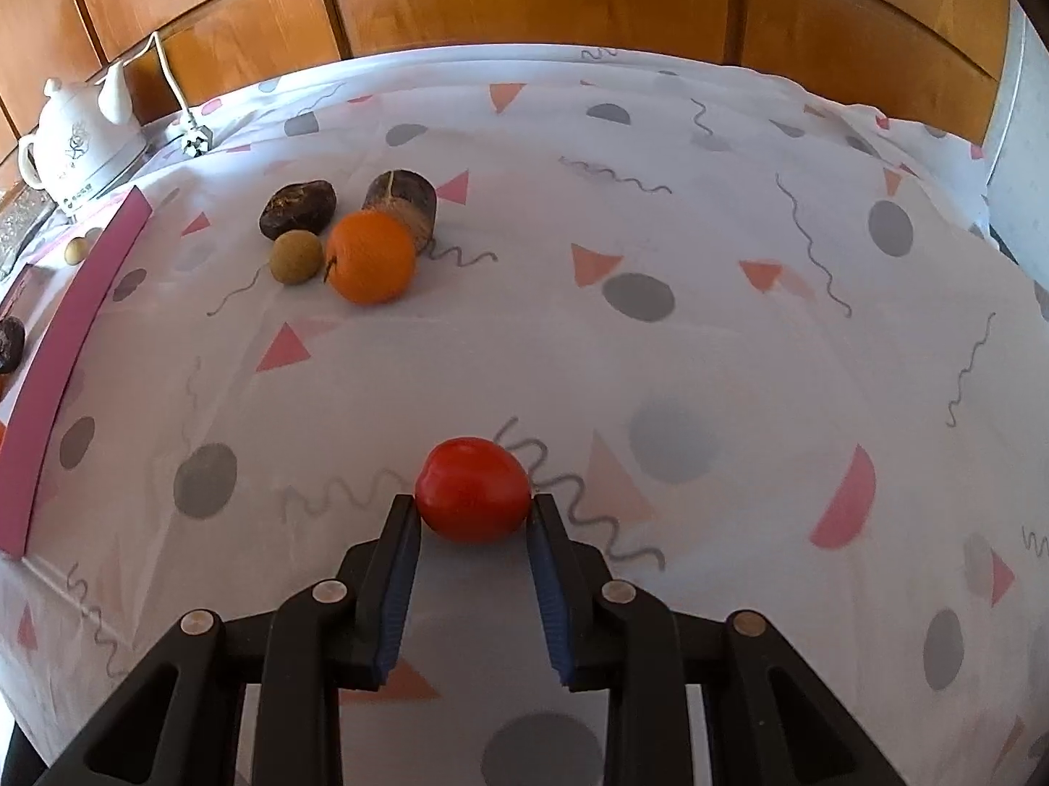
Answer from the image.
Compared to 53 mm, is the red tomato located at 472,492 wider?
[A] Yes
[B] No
B
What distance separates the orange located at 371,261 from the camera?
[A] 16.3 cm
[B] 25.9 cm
A
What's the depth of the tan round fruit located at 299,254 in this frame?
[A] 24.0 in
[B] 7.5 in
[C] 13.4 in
B
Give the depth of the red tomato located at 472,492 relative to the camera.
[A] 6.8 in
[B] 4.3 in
B
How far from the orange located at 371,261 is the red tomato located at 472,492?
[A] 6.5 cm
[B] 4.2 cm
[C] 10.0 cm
C
